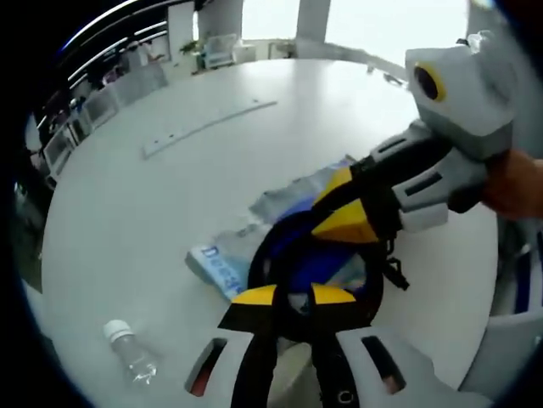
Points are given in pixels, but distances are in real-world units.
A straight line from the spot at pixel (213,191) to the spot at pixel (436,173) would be 21.1cm long.
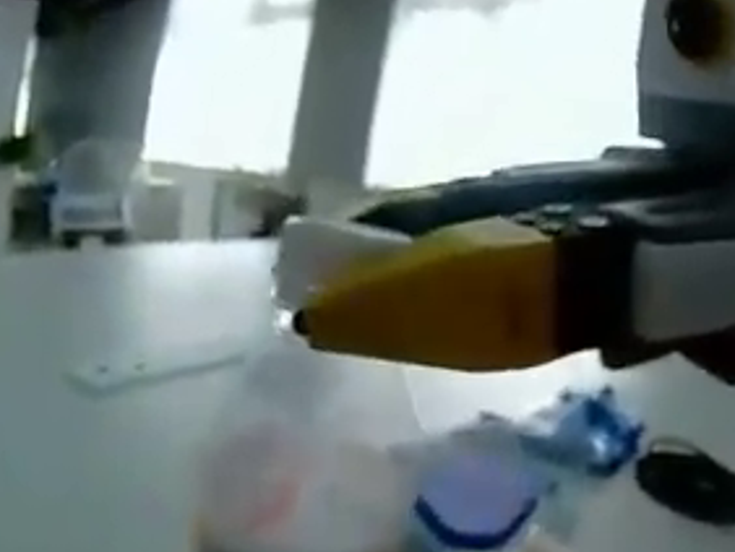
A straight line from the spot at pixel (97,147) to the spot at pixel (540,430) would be 298.5cm long.
